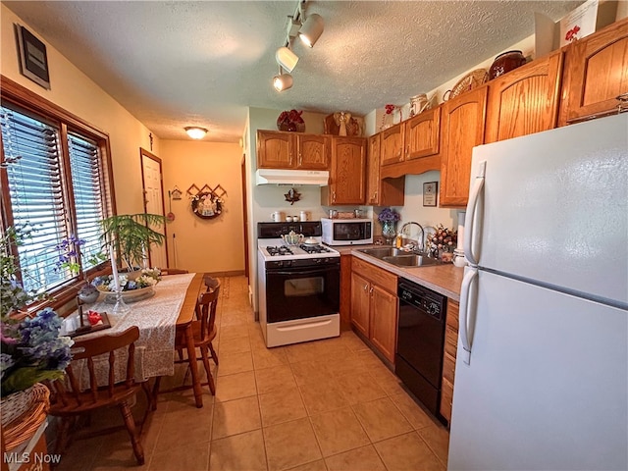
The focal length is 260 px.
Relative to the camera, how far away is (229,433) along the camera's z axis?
1676mm

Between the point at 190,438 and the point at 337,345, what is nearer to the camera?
the point at 190,438

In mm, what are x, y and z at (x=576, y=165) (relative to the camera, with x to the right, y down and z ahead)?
(817, -218, 823)

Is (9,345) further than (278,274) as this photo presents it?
No

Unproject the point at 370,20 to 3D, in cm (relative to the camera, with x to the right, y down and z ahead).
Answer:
(33, -125, 153)

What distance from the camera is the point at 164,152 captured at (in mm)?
4453

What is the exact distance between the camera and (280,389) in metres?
2.07

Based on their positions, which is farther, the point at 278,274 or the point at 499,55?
the point at 278,274

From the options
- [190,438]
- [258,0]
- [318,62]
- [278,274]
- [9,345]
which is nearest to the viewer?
[9,345]

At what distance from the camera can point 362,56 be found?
192cm

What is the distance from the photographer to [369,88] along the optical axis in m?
2.48

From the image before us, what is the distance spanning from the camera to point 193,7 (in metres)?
1.43

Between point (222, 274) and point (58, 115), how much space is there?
140 inches

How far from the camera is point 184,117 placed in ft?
10.9

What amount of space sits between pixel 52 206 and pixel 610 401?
2.97 metres

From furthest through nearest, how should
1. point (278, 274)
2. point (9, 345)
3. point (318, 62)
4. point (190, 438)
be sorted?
1. point (278, 274)
2. point (318, 62)
3. point (190, 438)
4. point (9, 345)

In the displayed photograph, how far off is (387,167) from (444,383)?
1.99 meters

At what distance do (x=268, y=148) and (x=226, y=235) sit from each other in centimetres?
256

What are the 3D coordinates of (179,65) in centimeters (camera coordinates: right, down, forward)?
(-104, -131, 203)

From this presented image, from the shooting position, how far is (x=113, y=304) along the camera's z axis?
5.76 feet

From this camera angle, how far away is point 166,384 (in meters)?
2.14

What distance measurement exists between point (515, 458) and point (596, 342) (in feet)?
1.95

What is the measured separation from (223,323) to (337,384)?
5.50 feet
